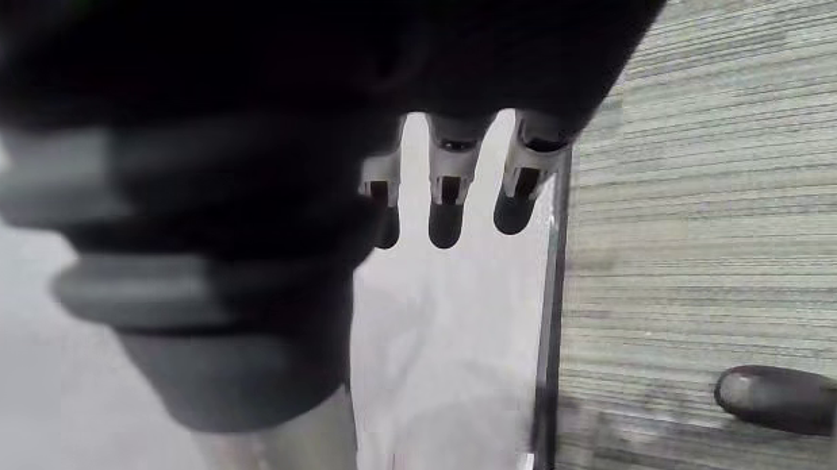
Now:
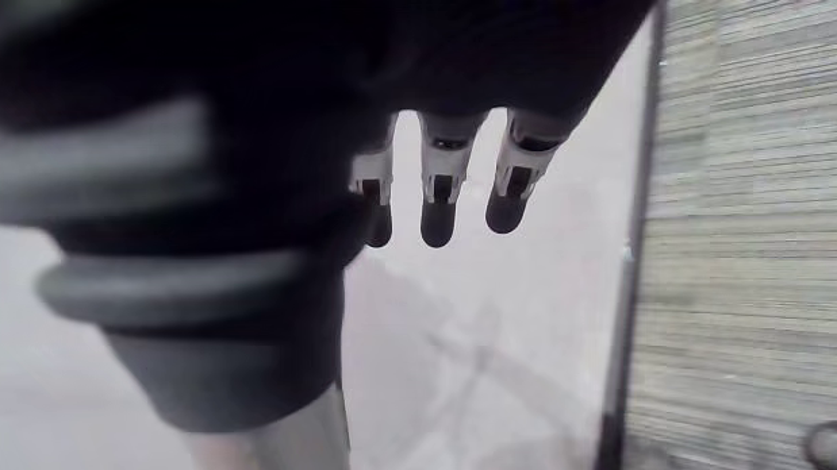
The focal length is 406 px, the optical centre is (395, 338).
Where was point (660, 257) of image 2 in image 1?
[584, 224]
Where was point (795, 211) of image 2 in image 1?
[702, 174]
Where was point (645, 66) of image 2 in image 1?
hidden
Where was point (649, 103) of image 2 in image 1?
hidden
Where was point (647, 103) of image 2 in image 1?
hidden
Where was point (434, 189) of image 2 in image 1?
on the gripper
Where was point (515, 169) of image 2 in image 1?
on the gripper
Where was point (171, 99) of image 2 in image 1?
on the gripper
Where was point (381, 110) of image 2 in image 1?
on the gripper
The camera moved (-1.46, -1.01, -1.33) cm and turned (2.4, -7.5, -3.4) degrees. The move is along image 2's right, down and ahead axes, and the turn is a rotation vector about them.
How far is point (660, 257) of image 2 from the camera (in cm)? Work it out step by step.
In image 1: (584, 224)
Lens distortion: small
With the camera's turn undone = (584, 224) rotated by (-2.4, 7.5, 3.4) degrees = (657, 248)
Shift in y = 248 - 257 = -9 px, too small to triangulate
Estimated depth ~ 59.2 cm
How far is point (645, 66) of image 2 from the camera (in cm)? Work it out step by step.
In image 1: hidden, so can't triangulate
Estimated depth ~ 66.1 cm
